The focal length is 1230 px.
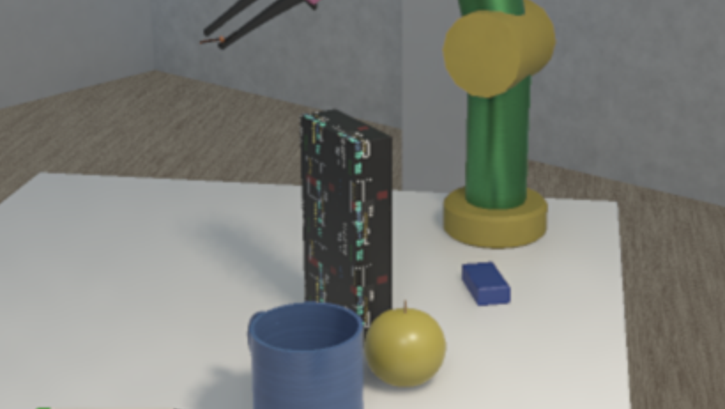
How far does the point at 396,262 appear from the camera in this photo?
119.7 cm

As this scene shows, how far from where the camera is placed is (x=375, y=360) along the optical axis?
0.95 m

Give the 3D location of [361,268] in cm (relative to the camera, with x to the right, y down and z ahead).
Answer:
(-0.1, 5.2, 100.3)

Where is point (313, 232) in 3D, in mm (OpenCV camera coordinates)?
(-41, 24, 1055)

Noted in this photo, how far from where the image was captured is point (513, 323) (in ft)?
3.51

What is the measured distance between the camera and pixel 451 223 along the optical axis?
124.0 centimetres

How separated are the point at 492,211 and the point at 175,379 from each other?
0.39 m

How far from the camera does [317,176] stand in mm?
1028

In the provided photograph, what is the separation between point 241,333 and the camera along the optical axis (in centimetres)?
105.9

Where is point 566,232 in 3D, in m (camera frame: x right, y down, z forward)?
(0.212, 0.029, 1.264)

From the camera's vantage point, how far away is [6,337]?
1059mm

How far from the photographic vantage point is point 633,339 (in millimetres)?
2792

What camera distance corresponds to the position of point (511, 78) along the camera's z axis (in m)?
1.16
